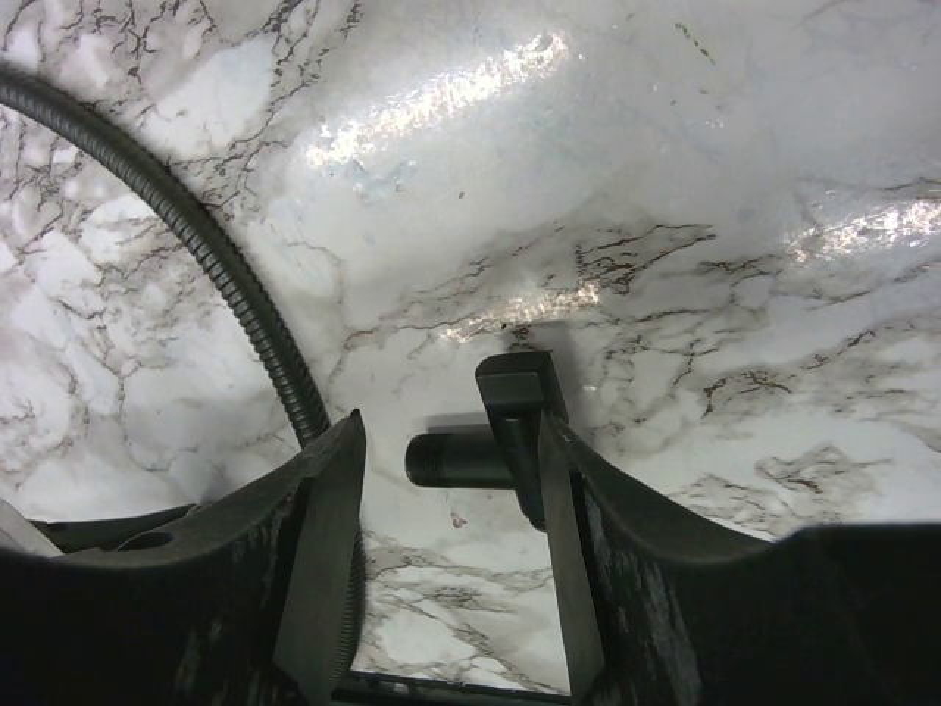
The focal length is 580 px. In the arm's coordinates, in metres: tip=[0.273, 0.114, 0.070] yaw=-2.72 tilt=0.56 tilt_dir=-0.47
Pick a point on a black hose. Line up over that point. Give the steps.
Black hose: at (24, 94)
Going straight down, the gripper lands at: (499, 368)
Error right in the picture: about -0.185 m
Error up in the picture: about 0.080 m
Picture right, in the arm's axes = (cos(yaw), sin(yaw)) = (cos(-2.72), sin(-2.72)) = (-0.912, -0.409)
Picture up, in the arm's axes = (-sin(yaw), cos(yaw)) = (0.409, -0.912)
Move = error right * picture right + error up * picture up = -0.185 * (-0.912, -0.409) + 0.080 * (0.409, -0.912) = (0.201, 0.003) m
Target = tip + move = (0.273, 0.114) + (0.201, 0.003) = (0.474, 0.117) m
Distance to move = sqrt(0.201^2 + 0.003^2) = 0.201 m
Lined up already (within 0.02 m)? 0.201 >= 0.02, so no
